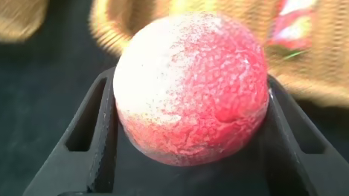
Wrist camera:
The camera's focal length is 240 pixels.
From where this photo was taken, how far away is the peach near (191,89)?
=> 8.4 cm.
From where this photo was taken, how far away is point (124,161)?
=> 23.9 cm.
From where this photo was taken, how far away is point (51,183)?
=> 7.1 cm.
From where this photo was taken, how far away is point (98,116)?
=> 9.9 cm.
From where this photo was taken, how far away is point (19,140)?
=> 23.7 cm.
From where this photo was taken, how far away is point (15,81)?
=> 23.8 cm.
